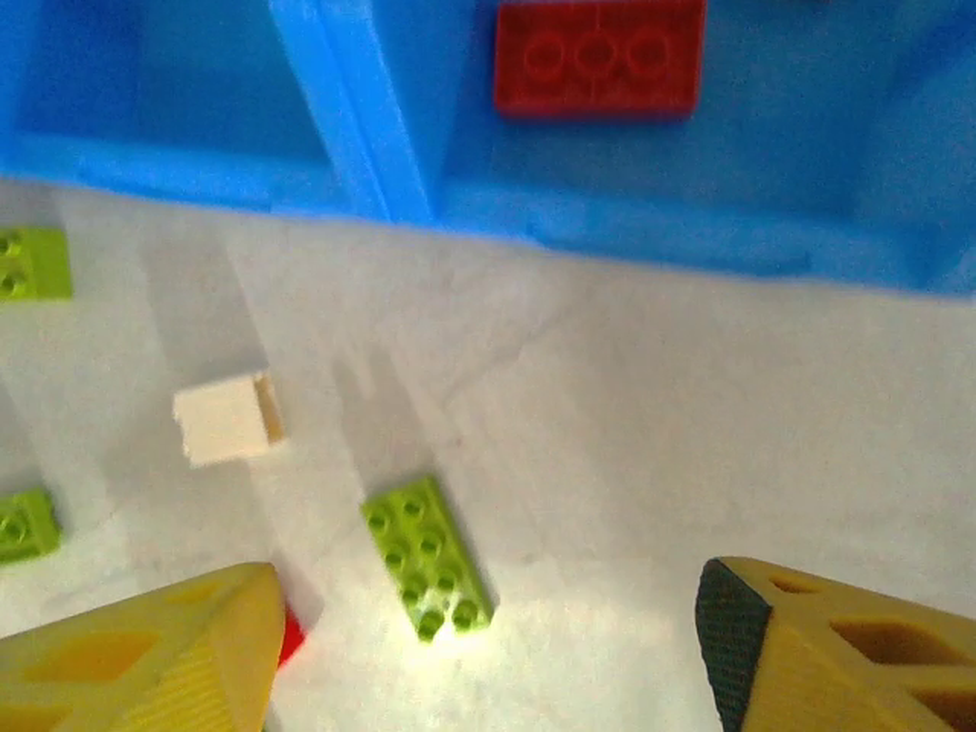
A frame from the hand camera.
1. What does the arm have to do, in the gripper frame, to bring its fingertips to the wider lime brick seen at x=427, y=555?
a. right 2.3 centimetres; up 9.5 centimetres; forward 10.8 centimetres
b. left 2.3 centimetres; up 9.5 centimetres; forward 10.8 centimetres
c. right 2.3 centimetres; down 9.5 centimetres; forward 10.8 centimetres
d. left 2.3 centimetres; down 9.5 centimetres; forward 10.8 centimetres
d.
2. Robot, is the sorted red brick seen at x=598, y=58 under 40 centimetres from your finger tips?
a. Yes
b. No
a.
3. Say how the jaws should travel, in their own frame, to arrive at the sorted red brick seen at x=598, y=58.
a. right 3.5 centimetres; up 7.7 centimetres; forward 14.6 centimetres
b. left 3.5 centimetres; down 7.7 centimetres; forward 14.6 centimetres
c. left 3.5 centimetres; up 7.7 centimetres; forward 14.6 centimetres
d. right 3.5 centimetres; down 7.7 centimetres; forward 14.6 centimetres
a.
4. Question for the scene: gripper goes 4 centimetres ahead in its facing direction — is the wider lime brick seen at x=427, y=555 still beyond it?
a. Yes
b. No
a.
